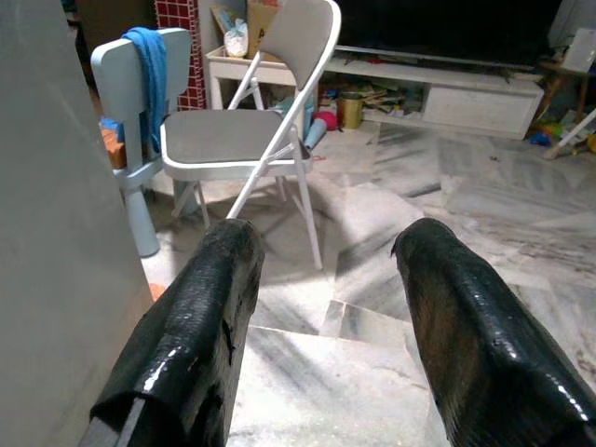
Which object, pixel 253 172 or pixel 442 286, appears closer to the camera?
pixel 442 286

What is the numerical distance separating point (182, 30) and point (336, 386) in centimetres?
102.1

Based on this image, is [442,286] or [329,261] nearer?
[442,286]

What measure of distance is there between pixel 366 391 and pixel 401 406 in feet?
0.27

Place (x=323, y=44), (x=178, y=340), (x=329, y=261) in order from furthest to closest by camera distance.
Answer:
(x=329, y=261) > (x=323, y=44) > (x=178, y=340)

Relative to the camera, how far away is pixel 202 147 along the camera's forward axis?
94.1 centimetres

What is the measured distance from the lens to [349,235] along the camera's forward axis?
130.8 centimetres

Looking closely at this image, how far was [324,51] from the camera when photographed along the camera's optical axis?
788 millimetres

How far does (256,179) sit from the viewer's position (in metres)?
0.90

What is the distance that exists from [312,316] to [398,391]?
28.1 cm

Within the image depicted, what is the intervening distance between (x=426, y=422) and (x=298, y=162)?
0.65m

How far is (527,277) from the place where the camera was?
1.20m

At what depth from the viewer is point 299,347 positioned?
94.3 centimetres

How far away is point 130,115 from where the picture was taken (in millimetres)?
949

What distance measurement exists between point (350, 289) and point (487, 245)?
0.56 metres

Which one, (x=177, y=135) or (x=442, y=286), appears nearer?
(x=442, y=286)

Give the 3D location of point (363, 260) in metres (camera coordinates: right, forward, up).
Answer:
(0.208, 1.208, -0.131)

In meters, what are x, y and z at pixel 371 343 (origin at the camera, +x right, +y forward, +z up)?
(0.186, 0.966, -0.317)

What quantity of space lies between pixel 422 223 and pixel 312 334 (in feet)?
3.04

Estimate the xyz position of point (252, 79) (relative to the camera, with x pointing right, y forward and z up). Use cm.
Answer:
(-14.0, 115.7, 42.8)

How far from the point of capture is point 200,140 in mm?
974

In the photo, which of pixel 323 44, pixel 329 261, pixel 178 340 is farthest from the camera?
pixel 329 261

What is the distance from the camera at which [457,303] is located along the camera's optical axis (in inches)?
2.60
